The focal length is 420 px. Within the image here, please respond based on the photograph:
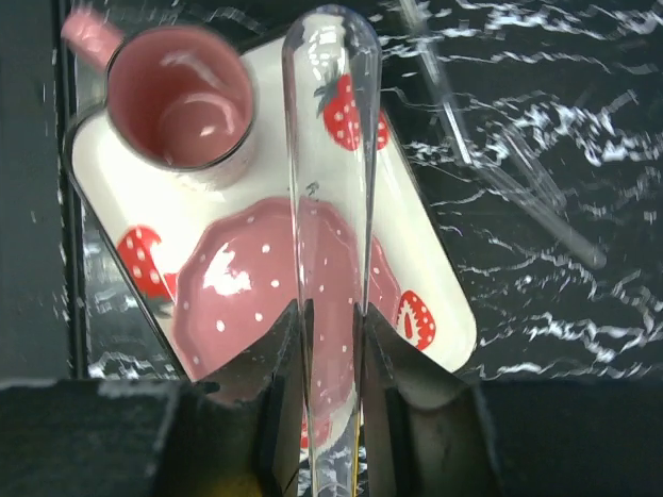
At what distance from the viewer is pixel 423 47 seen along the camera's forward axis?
39.8cm

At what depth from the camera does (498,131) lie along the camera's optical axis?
1.361ft

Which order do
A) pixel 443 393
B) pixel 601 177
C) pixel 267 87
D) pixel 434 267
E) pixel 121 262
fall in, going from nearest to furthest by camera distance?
1. pixel 443 393
2. pixel 121 262
3. pixel 267 87
4. pixel 434 267
5. pixel 601 177

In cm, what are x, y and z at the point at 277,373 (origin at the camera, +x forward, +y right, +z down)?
(8.5, -1.1, 2.6)

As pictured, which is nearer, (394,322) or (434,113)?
(394,322)

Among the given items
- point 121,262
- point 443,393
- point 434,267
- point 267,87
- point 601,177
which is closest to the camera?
point 443,393

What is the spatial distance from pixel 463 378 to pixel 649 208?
0.921 ft

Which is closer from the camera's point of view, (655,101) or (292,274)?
(292,274)

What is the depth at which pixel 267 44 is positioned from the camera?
36.0cm

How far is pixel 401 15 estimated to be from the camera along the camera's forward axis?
1.291 ft

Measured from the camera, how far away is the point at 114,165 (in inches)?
13.63

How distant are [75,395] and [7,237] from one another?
39.1 centimetres

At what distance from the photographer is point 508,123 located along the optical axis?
1.366ft

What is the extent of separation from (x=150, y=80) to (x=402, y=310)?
281 mm

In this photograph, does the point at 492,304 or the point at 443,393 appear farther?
the point at 492,304

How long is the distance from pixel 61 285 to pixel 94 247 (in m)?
0.041

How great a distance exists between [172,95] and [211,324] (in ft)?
0.617

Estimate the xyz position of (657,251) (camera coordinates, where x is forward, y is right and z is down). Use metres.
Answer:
(0.454, 0.363, 0.004)

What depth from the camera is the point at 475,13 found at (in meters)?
0.406

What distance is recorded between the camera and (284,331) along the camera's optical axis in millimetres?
111

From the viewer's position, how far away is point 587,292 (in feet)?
1.444

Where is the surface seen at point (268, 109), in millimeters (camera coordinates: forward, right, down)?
(372, -56, -124)

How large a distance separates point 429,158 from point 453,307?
14.6cm
